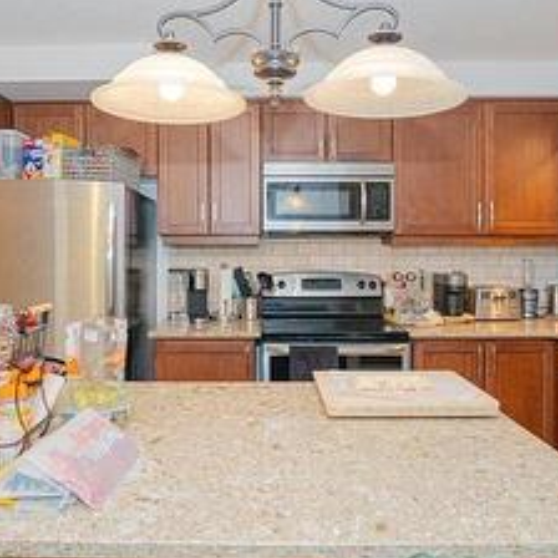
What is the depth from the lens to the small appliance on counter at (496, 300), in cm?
342.8
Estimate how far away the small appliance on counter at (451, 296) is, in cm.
343.4
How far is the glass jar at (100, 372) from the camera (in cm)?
142.4
